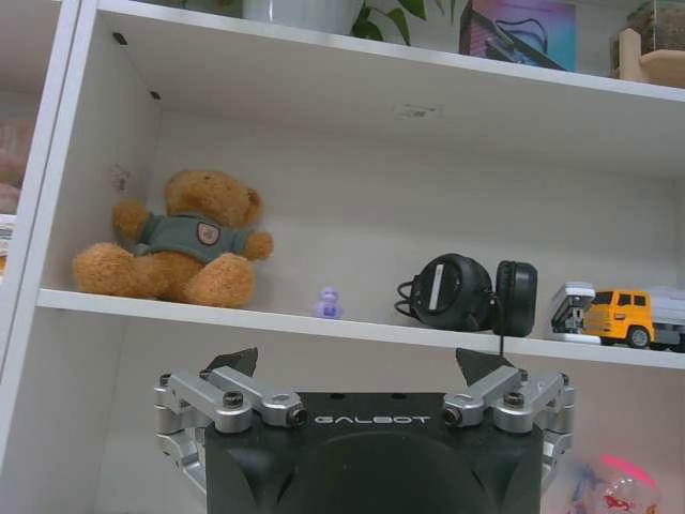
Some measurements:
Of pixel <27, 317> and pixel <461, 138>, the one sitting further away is pixel <461, 138>.
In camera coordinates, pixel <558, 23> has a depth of 24.3 inches.
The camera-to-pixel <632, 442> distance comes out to 28.1 inches.
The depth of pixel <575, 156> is 28.8 inches.
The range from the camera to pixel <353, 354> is 27.2 inches.
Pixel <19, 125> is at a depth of 24.6 inches.
